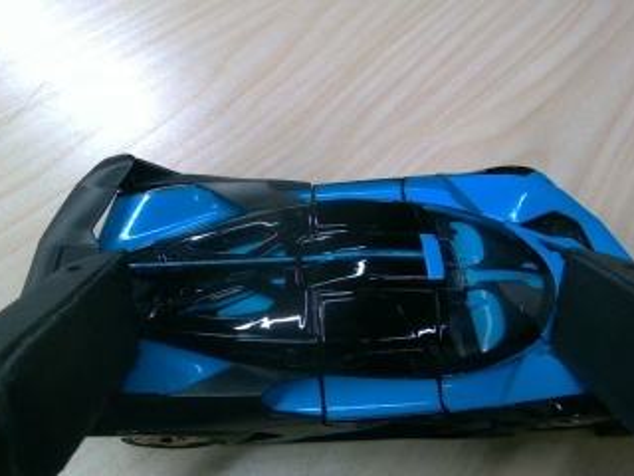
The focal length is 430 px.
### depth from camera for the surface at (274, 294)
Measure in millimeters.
The surface at (274, 294) lies at roughly 86 mm from the camera.

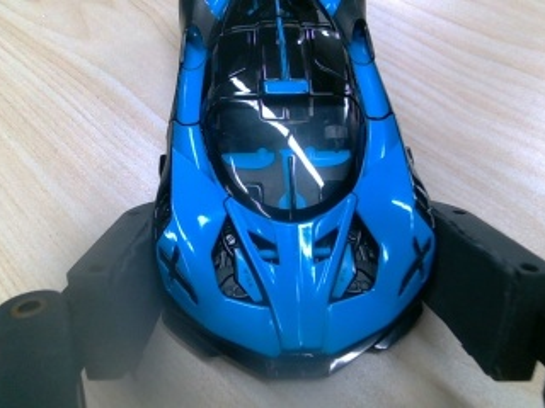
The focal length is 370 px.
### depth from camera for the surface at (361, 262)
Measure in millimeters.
The surface at (361, 262) lies at roughly 76 mm from the camera.

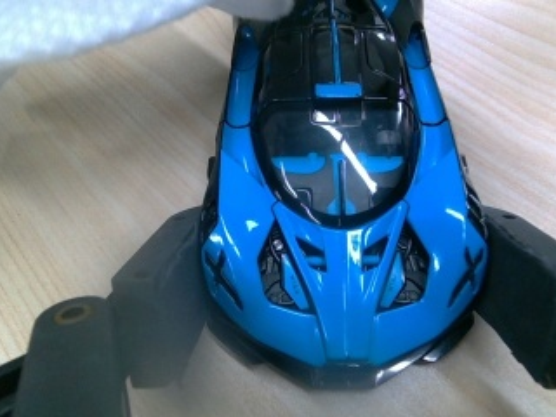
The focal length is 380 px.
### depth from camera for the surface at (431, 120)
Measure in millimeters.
The surface at (431, 120) lies at roughly 89 mm from the camera.

